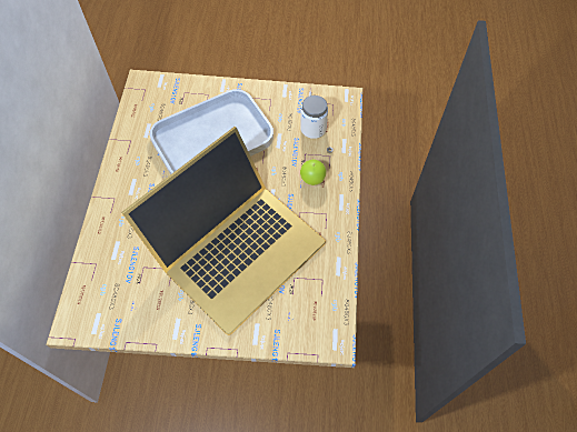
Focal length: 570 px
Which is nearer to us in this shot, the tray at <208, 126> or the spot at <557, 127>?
the tray at <208, 126>
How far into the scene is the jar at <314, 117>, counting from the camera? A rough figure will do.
1.5 m
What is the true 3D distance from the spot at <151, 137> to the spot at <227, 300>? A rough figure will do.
0.5 m
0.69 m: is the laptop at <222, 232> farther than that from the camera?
yep
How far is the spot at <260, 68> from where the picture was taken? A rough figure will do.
2.5 m
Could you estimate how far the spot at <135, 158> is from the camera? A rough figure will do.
1.5 m
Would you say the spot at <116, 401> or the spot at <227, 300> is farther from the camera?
the spot at <116, 401>
